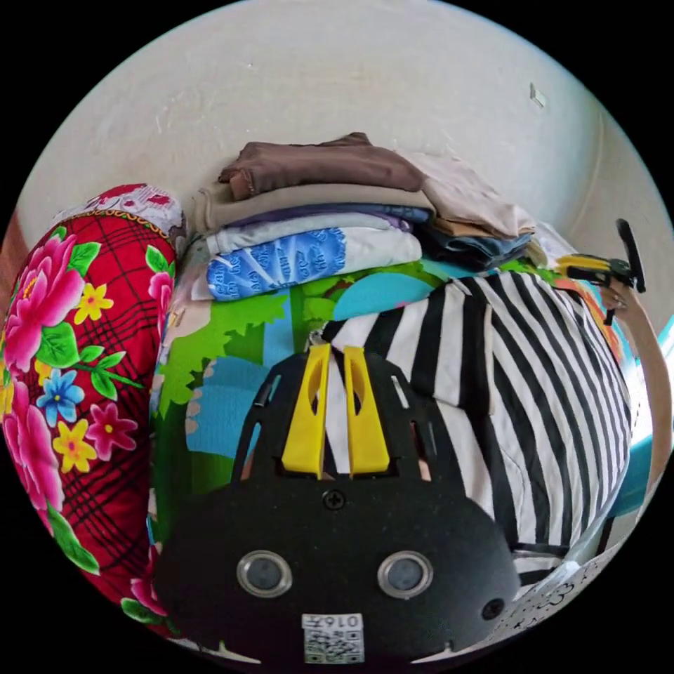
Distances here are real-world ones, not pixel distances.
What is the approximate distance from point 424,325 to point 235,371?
275 mm

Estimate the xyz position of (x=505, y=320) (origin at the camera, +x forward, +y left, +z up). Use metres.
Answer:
(0.282, -0.297, 0.039)

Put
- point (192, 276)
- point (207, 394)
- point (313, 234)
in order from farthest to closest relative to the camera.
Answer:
point (192, 276) > point (313, 234) > point (207, 394)

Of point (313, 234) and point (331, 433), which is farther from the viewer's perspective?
point (313, 234)

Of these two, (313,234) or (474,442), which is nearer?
(474,442)

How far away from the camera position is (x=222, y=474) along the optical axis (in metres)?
0.171

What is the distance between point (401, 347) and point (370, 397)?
0.186 meters

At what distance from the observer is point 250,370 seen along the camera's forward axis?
247 mm

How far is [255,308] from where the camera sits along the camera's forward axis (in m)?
0.307

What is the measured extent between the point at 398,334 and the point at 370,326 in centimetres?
4.1

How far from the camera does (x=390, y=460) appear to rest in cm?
6.1

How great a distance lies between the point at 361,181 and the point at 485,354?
0.328 m

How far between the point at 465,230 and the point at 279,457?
430mm

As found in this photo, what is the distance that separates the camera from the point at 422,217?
31.3 centimetres

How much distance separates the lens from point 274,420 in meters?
0.073

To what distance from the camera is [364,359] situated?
10.7 cm

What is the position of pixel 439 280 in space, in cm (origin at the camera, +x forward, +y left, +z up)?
(34.5, -19.2, 11.9)

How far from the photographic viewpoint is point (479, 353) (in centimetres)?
24.8

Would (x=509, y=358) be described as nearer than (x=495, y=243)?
Yes

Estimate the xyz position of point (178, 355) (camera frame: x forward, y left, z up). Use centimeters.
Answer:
(25.4, 25.9, -2.2)

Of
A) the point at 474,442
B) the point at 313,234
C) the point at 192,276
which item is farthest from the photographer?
the point at 192,276

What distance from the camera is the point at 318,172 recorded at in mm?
227

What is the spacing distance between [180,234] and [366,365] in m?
0.563
